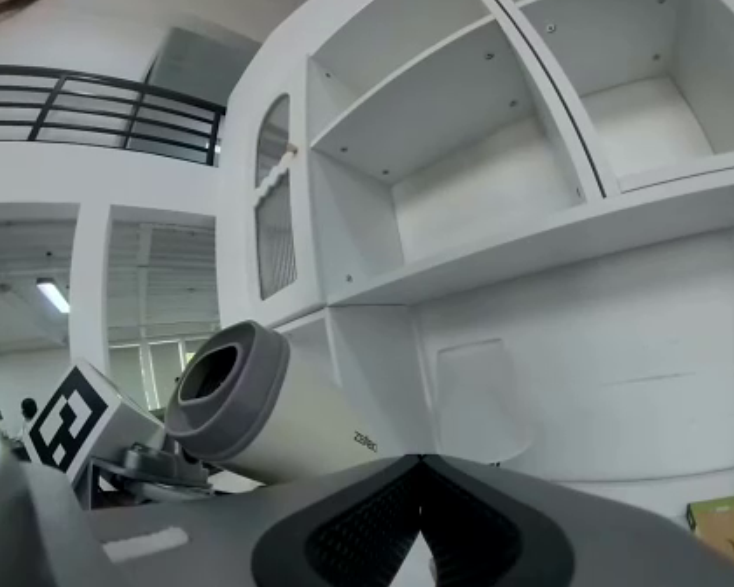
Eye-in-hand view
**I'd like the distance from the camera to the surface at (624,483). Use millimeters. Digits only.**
248

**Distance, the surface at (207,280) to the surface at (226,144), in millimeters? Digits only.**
1921

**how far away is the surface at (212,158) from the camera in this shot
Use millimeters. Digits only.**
2214

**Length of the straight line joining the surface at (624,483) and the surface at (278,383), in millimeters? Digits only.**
576

